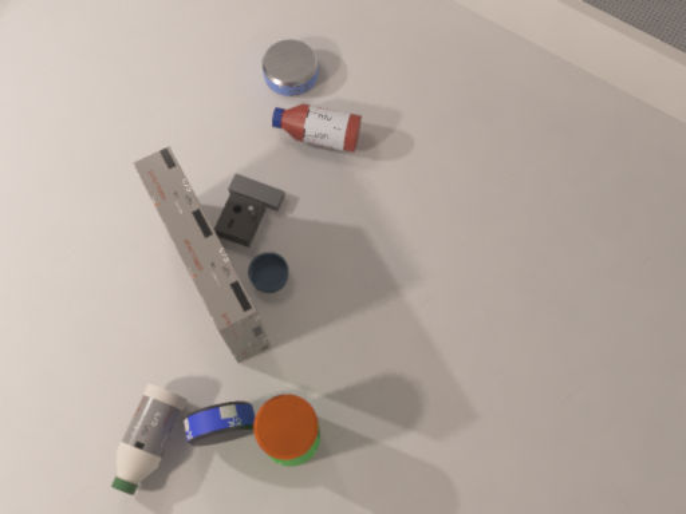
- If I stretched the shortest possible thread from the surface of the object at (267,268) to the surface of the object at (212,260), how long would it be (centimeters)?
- 1.6 cm
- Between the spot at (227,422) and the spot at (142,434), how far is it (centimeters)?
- 11.0 cm
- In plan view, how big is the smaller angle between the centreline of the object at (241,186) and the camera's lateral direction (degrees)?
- 22°
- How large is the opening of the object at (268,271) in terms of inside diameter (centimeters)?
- 5.0 cm
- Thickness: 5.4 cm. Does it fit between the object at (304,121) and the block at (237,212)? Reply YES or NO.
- YES
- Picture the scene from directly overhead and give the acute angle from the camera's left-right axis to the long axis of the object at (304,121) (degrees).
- 13°
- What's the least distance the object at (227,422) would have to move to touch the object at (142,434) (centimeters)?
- 1.4 cm
